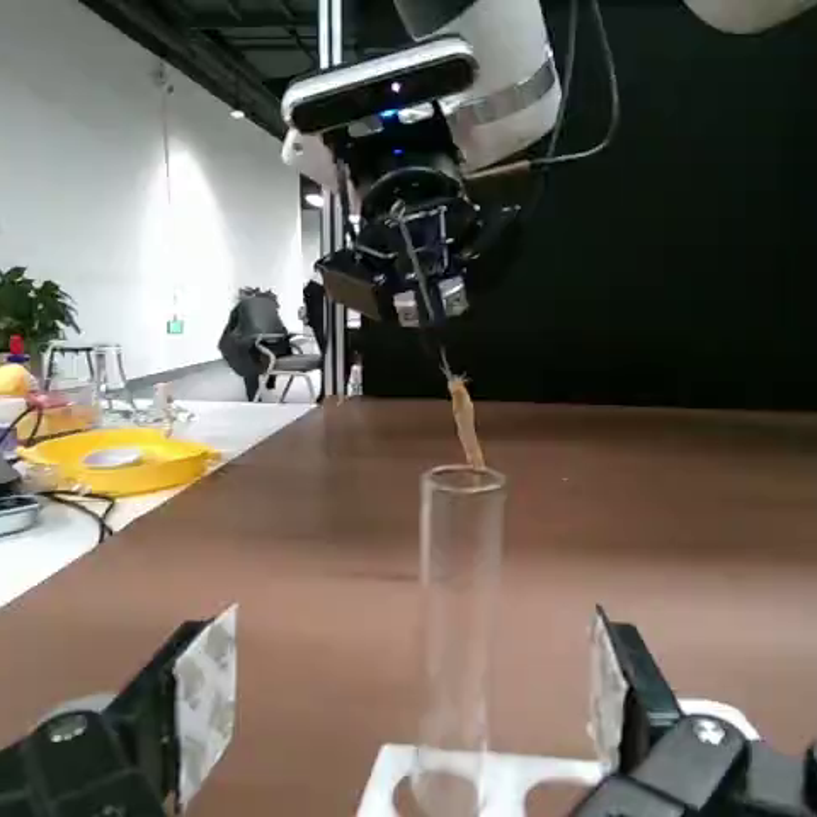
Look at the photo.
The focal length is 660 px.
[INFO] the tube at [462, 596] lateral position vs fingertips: right by 1.1 cm
